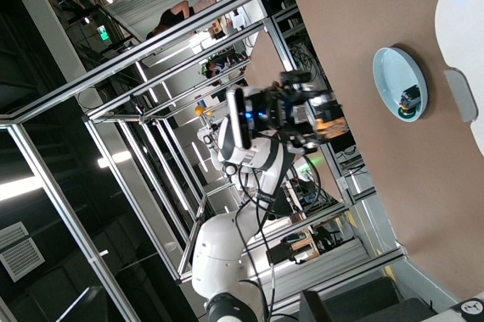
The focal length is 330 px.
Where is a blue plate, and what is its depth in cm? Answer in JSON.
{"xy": [395, 66], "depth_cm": 74.7}
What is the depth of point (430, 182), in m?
0.855
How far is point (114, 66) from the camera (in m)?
1.197
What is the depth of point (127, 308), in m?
1.389
